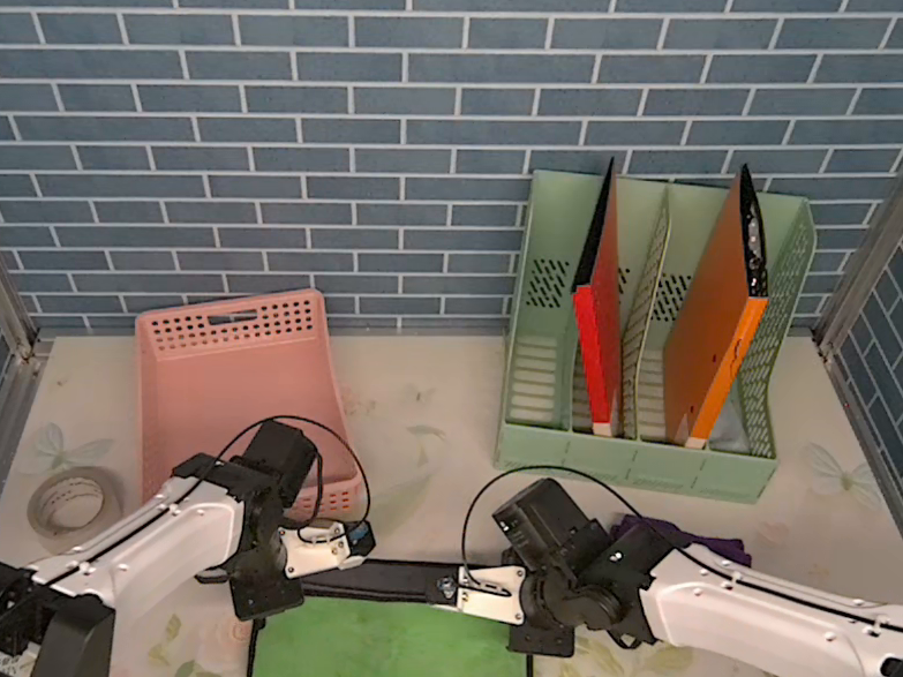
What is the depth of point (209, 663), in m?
0.92
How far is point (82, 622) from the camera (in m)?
0.47
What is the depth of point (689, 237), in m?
1.05
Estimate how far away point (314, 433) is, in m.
0.81
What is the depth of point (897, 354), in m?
1.12
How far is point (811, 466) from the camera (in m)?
1.10
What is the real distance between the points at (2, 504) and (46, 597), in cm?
62.8
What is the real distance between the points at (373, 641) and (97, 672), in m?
0.47
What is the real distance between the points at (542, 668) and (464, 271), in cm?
54.6
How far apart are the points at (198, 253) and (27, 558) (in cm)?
46.5
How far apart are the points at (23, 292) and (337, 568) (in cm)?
67.1
